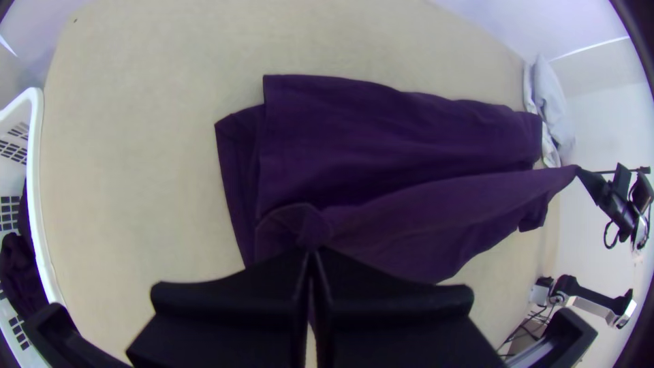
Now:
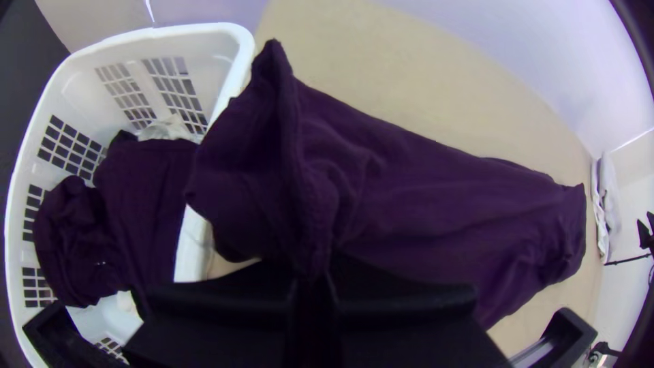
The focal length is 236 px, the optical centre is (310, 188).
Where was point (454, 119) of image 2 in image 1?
[198, 74]
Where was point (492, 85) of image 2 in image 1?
[295, 0]
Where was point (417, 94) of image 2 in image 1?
[152, 69]
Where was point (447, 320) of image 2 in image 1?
on the gripper
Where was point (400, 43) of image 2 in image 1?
[153, 16]
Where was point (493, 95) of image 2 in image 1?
[293, 11]
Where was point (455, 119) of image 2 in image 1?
[200, 74]
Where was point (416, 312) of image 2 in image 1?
on the gripper
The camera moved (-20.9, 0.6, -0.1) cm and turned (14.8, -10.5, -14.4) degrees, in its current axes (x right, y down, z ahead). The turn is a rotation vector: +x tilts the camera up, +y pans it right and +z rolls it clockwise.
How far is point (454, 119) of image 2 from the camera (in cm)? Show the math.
Same point in image 1: (198, 74)
Lens distortion: too large to triangulate
Estimated depth ~ 22.4 cm
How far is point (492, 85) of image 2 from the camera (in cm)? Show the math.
Same point in image 1: (295, 0)
Lens distortion: too large to triangulate
Estimated depth ~ 25.8 cm
